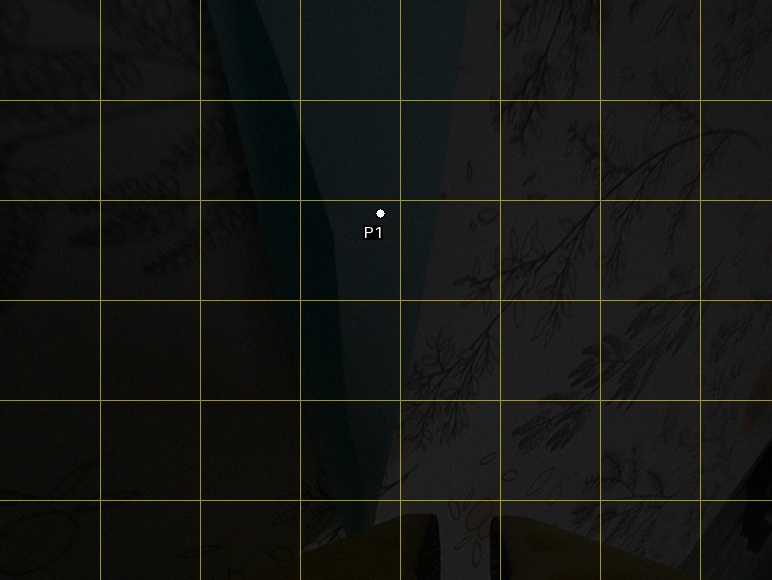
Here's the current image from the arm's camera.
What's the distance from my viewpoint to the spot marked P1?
About 3.1 inches.
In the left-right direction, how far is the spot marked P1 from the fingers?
0.5 inches to the left.
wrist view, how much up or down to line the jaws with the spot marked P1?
2.1 inches up.
